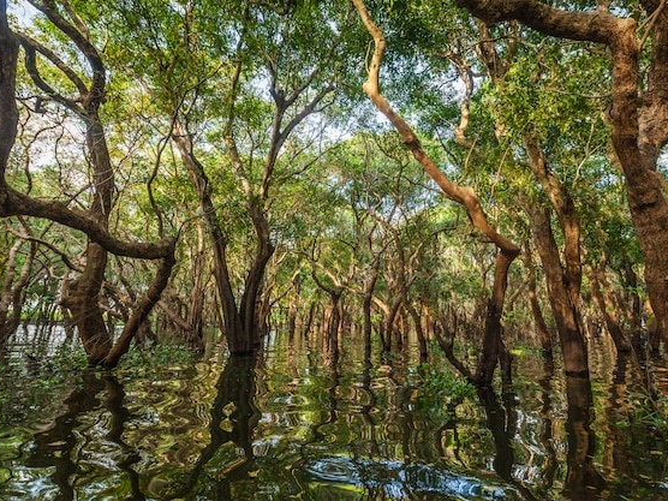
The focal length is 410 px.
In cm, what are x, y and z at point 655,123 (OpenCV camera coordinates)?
(363, -144, 452)

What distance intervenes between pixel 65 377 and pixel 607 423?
8.59m

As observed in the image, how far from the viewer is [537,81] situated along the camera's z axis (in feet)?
23.6

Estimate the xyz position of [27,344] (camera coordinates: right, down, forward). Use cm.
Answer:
(-1145, 350, 1552)

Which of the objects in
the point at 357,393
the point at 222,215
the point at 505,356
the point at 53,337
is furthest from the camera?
the point at 53,337

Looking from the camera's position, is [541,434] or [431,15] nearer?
[541,434]

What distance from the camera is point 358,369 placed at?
35.6 feet

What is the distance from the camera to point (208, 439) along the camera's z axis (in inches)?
163

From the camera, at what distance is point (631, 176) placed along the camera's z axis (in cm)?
362

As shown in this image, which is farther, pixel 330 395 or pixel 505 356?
pixel 505 356

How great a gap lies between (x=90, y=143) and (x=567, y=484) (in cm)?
918

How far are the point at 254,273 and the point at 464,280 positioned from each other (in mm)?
15574

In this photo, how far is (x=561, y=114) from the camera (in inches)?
250

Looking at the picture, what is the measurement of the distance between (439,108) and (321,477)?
1001cm

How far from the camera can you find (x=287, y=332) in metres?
37.6

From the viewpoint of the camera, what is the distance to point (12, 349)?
13.1 meters

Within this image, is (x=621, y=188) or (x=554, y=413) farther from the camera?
(x=621, y=188)

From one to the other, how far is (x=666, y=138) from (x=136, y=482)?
618 cm

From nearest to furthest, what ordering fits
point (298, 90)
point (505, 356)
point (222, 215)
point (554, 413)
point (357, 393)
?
point (554, 413) → point (357, 393) → point (505, 356) → point (298, 90) → point (222, 215)

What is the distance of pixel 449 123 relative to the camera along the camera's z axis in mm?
10883

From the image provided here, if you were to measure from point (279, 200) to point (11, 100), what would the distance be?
13034 mm

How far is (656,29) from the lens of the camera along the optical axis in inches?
168

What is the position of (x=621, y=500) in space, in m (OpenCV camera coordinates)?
(2.16, 1.88, 3.02)
